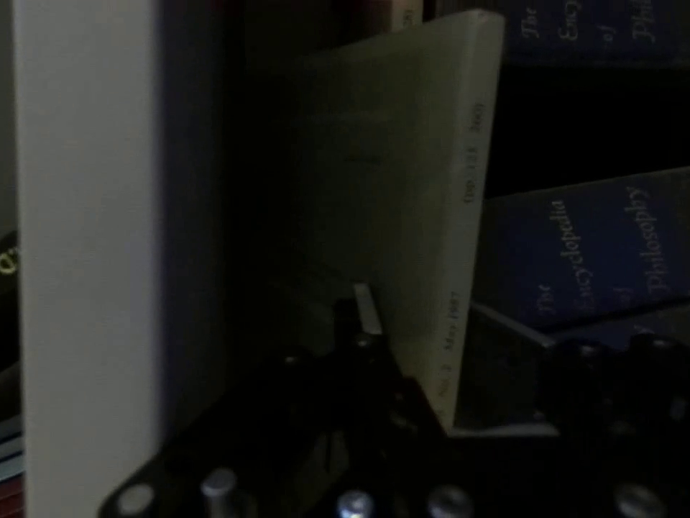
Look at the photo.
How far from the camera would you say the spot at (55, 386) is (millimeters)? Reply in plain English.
Seen from the camera, the spot at (55, 386) lies at a depth of 85 mm.
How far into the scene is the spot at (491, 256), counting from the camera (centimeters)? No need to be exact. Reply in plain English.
Looking through the camera, the spot at (491, 256) is about 17 cm away.
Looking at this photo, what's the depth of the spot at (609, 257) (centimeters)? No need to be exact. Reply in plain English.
From the lens, the spot at (609, 257) is about 17 cm away.
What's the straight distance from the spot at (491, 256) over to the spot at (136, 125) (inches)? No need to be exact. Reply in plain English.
The spot at (136, 125) lies at a distance from the spot at (491, 256) of about 5 in.
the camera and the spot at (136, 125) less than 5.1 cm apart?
No
